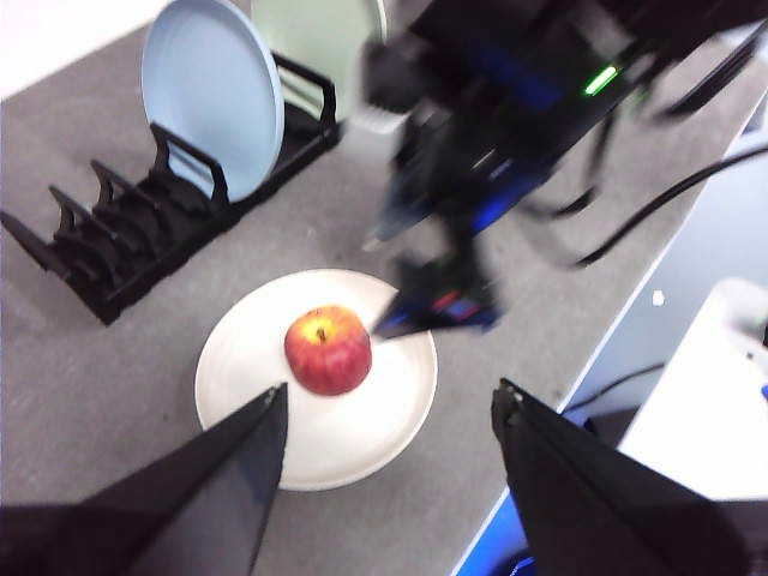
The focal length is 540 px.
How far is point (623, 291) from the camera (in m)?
0.526
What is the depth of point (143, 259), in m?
0.531
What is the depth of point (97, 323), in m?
0.516
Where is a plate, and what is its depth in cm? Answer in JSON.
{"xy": [211, 89], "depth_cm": 56.0}
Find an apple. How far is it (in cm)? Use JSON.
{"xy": [327, 341], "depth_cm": 44.1}
